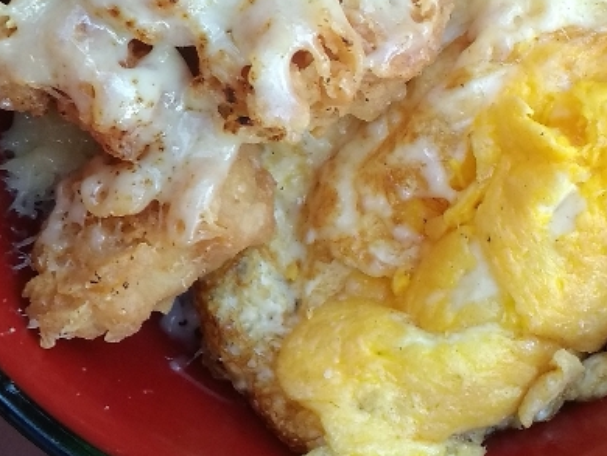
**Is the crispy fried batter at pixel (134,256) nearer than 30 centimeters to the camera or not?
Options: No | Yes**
Yes

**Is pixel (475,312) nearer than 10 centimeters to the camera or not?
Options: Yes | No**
No

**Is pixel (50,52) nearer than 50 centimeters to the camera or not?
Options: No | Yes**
Yes

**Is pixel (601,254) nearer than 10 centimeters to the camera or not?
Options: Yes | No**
No

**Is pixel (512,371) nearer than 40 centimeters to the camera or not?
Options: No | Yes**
Yes

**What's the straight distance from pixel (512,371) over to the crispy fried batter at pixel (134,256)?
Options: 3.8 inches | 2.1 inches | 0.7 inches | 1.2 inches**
2.1 inches

